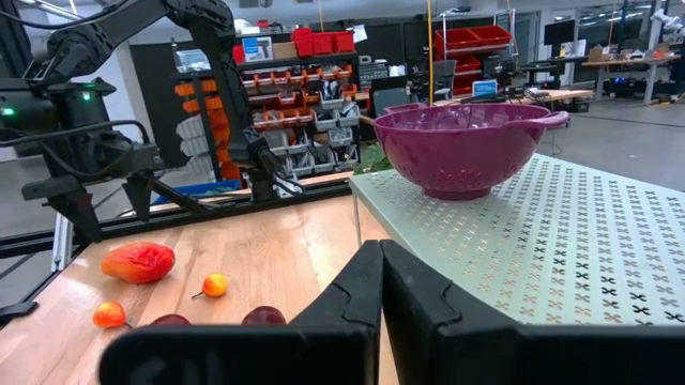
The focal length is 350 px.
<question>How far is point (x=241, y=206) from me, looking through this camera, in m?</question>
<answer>0.765 metres.</answer>
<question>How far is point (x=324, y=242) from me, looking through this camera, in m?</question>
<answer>0.599 metres.</answer>
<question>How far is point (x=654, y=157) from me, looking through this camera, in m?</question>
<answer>2.956 metres.</answer>
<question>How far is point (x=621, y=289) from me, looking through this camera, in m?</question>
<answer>0.179 metres.</answer>
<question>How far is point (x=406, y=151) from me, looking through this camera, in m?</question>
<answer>0.282 metres.</answer>
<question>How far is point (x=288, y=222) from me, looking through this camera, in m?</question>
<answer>0.695 metres.</answer>
